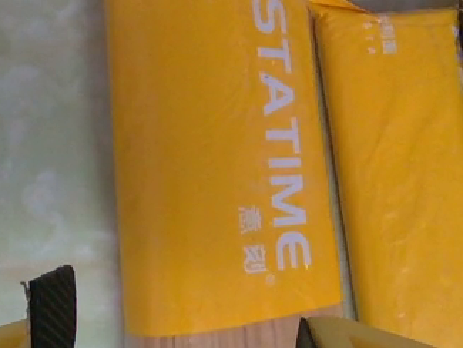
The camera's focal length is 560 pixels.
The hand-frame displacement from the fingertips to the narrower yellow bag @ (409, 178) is 84 mm to the right, 46 mm down and 111 mm forward.
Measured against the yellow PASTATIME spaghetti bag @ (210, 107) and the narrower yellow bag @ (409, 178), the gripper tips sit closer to the yellow PASTATIME spaghetti bag.
